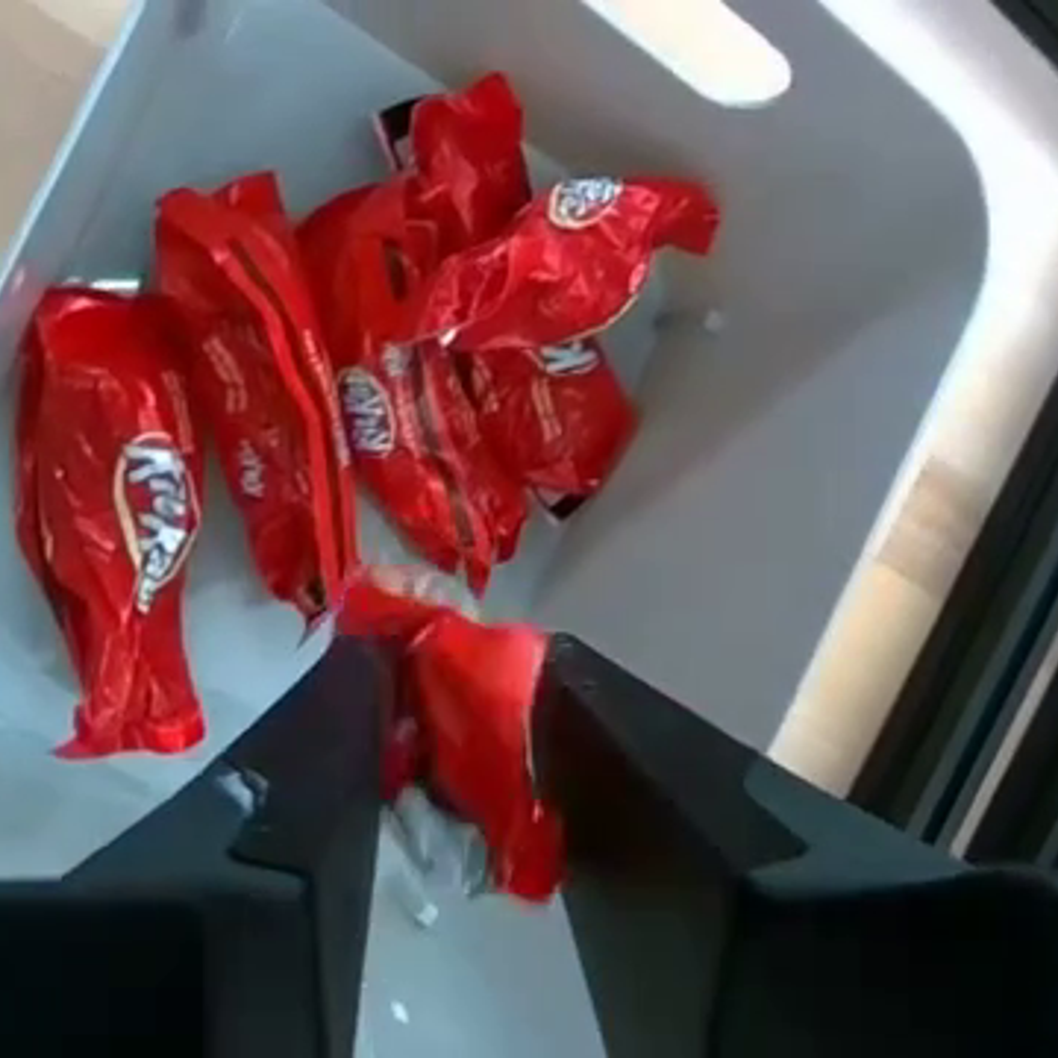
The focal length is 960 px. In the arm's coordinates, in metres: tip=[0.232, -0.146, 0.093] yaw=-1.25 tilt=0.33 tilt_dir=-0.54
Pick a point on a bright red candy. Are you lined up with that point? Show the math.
Bright red candy: pixel (474, 730)
Going straight down, the gripper lands at: (482, 685)
Gap right in the image ≈ -0.005 m
Gap up in the image ≈ -0.002 m
Image right, in the arm's axes = (cos(yaw), sin(yaw)) = (cos(-1.25), sin(-1.25)) = (0.315, -0.949)
Image up, in the arm's axes = (-sin(yaw), cos(yaw)) = (0.949, 0.315)
Move = gap right × image right + gap up × image up = -0.005 × (0.315, -0.949) + (-0.002) × (0.949, 0.315) = (-0.003, 0.004) m
New position = tip + move = (0.232, -0.146) + (-0.003, 0.004) = (0.229, -0.142) m
Length of the move = √((-0.003)² + 0.004²) = 0.005 m
Lined up (within 0.02 m)? 0.005 < 0.02, so yes
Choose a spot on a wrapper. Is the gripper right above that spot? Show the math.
Wrapper: pixel (486, 800)
Going straight down, the gripper lands at: (482, 685)
Gap right in the image ≈ -0.004 m
Gap up in the image ≈ -0.007 m
Image right, in the arm's axes = (cos(yaw), sin(yaw)) = (cos(-1.25), sin(-1.25)) = (0.315, -0.949)
Image up, in the arm's axes = (-sin(yaw), cos(yaw)) = (0.949, 0.315)
Move = gap right × image right + gap up × image up = -0.004 × (0.315, -0.949) + (-0.007) × (0.949, 0.315) = (-0.008, 0.002) m
New position = tip + move = (0.232, -0.146) + (-0.008, 0.002) = (0.224, -0.144) m
Length of the move = √((-0.008)² + 0.002²) = 0.008 m
Lined up (within 0.02 m)? 0.008 < 0.02, so yes
